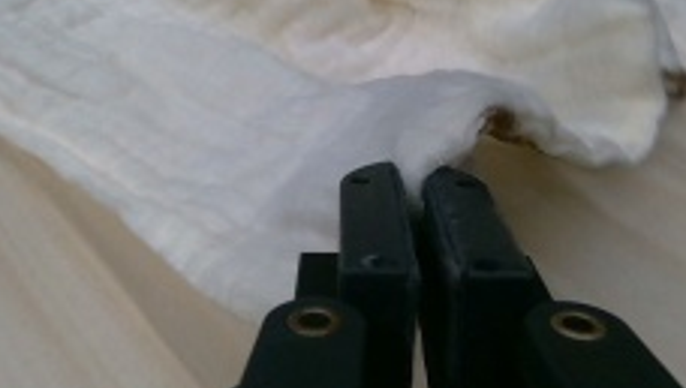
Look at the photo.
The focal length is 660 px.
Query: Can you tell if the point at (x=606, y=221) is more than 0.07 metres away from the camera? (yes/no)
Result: Yes
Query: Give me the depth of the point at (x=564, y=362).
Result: About 0.062 metres
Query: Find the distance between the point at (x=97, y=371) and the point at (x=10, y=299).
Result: About 0.031 metres
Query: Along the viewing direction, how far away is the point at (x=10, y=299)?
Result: About 0.162 metres
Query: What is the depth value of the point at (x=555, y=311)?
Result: About 0.070 metres
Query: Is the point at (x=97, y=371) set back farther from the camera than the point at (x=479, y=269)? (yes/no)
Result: Yes
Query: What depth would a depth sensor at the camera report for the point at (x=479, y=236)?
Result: About 0.081 metres
